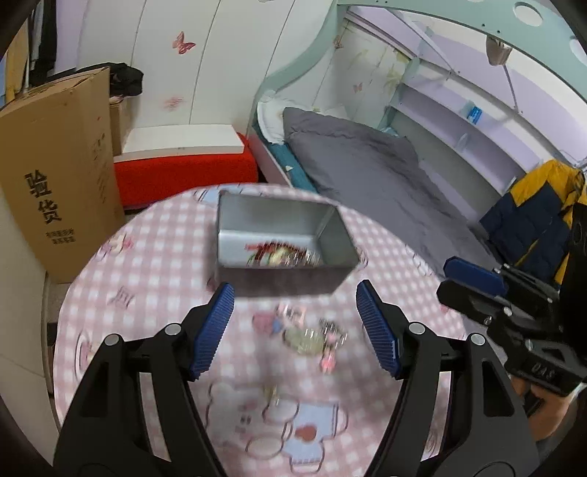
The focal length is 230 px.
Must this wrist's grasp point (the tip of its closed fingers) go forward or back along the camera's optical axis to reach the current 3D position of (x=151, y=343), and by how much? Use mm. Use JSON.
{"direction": "back", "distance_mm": 68}

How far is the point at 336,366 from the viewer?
20.0cm

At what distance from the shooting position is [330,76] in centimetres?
125.9

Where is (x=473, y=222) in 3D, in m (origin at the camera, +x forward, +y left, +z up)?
(1.172, -1.186, 0.027)

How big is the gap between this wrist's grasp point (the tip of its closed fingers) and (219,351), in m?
0.118

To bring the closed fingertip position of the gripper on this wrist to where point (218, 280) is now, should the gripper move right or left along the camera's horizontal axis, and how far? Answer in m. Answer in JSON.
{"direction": "left", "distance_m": 0.069}

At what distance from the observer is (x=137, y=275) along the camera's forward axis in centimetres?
19.7

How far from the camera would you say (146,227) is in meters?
0.241

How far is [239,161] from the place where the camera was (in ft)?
3.601

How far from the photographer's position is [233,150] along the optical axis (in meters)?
1.083

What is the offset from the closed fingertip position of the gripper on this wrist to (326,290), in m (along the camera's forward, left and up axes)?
(0.121, -0.036, -0.038)

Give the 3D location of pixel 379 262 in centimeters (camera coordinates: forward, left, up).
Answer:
(33.4, -13.1, -5.7)

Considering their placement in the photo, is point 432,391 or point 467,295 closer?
point 432,391

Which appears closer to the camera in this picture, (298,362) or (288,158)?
(298,362)

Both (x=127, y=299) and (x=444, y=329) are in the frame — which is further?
(x=444, y=329)

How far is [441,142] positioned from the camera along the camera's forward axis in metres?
1.337

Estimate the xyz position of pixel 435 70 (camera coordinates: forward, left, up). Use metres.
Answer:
(1.219, -1.110, 1.228)

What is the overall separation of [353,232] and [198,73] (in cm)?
117.6

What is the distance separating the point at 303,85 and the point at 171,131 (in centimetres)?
84.8

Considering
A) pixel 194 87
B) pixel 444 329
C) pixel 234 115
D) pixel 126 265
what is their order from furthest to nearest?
pixel 234 115 > pixel 194 87 > pixel 444 329 > pixel 126 265

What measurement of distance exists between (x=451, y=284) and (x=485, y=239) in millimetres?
1449

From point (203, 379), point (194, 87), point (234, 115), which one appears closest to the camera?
point (203, 379)

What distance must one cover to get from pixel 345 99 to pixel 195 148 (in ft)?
3.635

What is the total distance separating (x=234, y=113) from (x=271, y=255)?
4.079ft

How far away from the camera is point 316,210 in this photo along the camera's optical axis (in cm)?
28.1

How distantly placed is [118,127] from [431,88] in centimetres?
201.1

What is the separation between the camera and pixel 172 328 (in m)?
0.072
